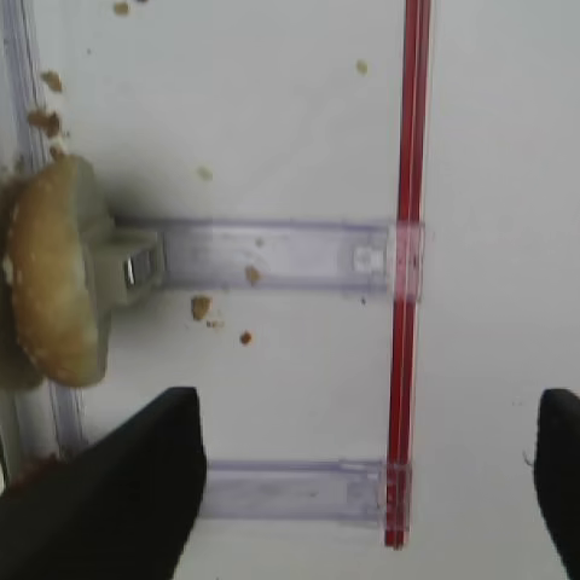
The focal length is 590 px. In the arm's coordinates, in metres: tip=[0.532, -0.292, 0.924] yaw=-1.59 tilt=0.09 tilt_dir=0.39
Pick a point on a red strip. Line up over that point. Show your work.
Red strip: at (406, 349)
Spot straight below the gripper: (380, 244)
Error right in the picture ≈ 0.013 m
Error up in the picture ≈ -0.053 m
Picture right, in the arm's axes = (cos(yaw), sin(yaw)) = (cos(-1.59), sin(-1.59)) = (-0.019, -1.000)
Picture up, in the arm's axes = (-sin(yaw), cos(yaw)) = (1.000, -0.019)
Move = error right × picture right + error up × picture up = 0.013 × (-0.019, -1.000) + (-0.053) × (1.000, -0.019) = (-0.053, -0.012) m
Target = tip + move = (0.532, -0.292) + (-0.053, -0.012) = (0.479, -0.304) m
Length of the move = √((-0.053)² + (-0.012)²) = 0.054 m
Lined up before the move (within 0.02 m)? 0.054 ≥ 0.02, so no
